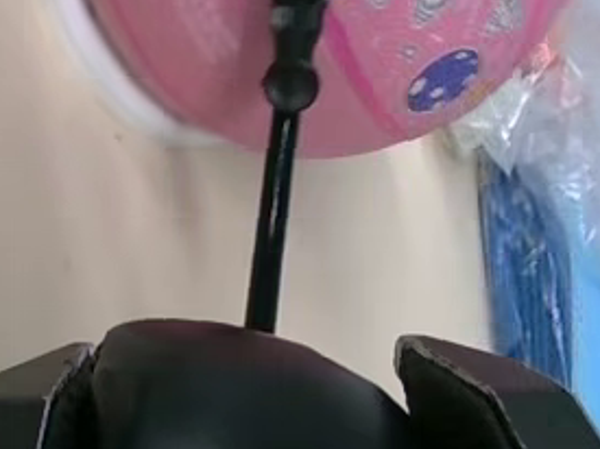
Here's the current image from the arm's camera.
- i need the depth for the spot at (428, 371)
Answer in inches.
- 3.6 in
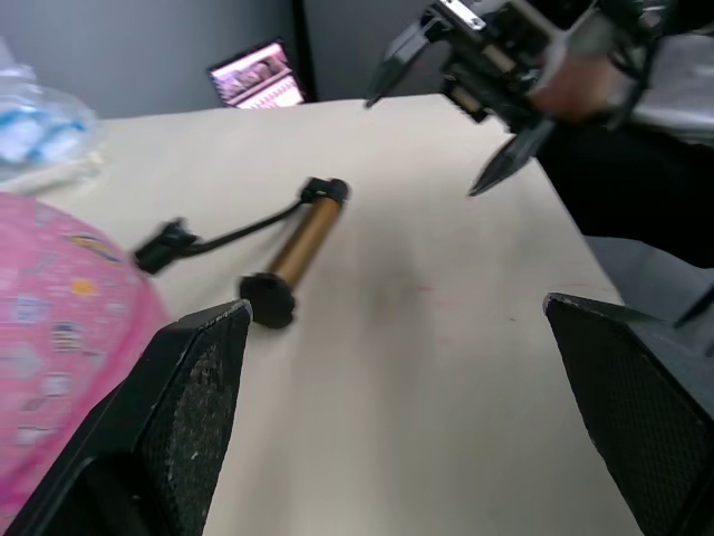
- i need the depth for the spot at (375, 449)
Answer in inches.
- 9.2 in
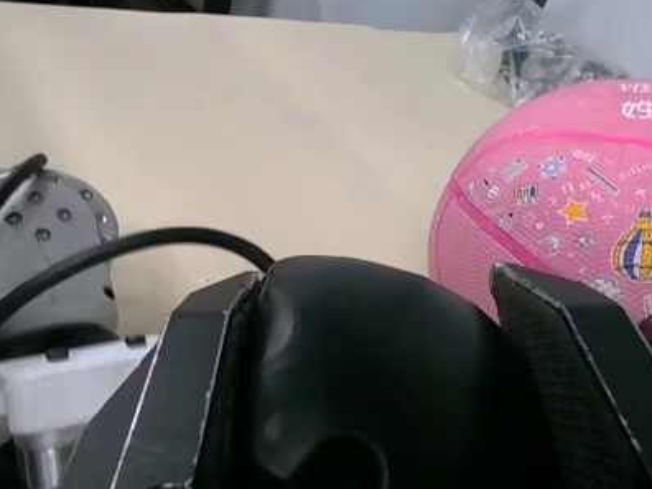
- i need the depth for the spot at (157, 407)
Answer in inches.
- 2.5 in
